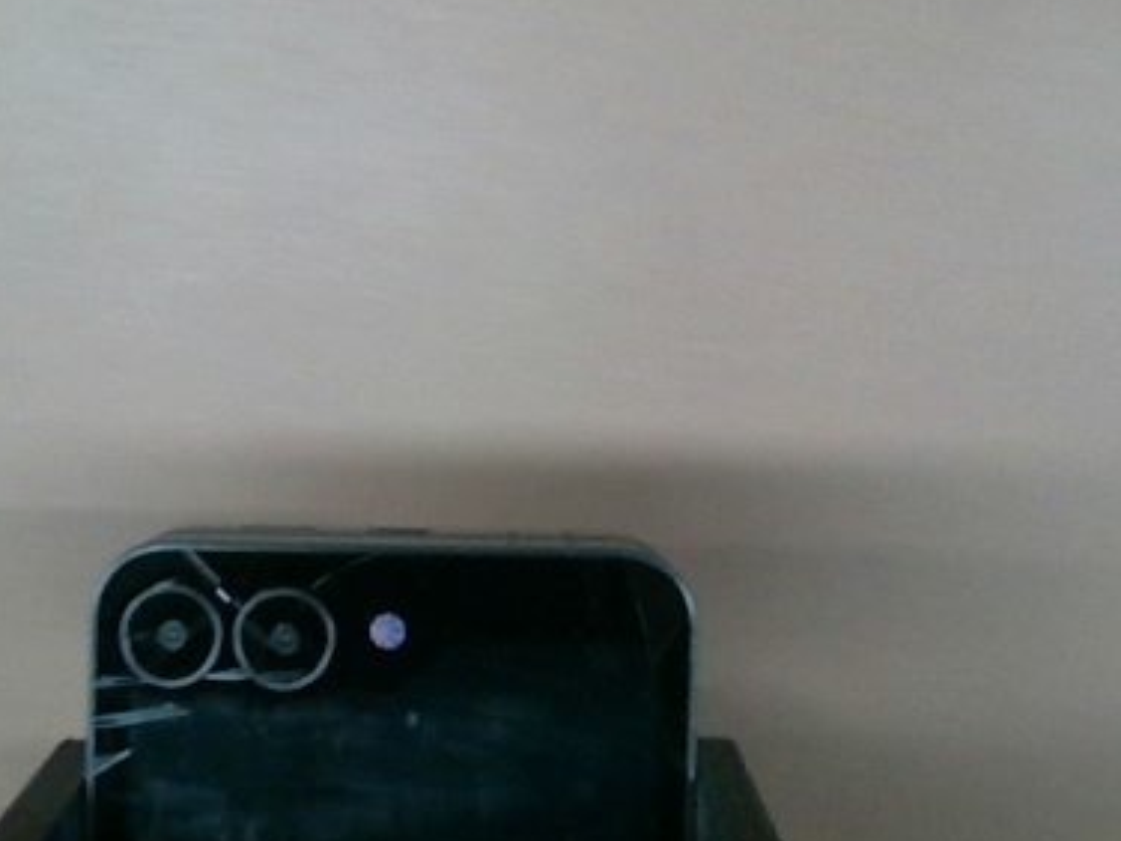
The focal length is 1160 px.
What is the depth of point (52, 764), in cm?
14.4
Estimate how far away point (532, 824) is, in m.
0.13
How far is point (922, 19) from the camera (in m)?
0.20
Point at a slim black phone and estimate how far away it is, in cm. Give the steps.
Location: (389, 758)
Edges: (90, 789), (689, 795)
Apparent size = √((689 - 90)² + (795 - 789)²) = 599 px
Actual size ≈ 6.9 cm
Distance = focal length · actual size / apparent size = 1160 · 6.9 / 599 = 13.4 cm
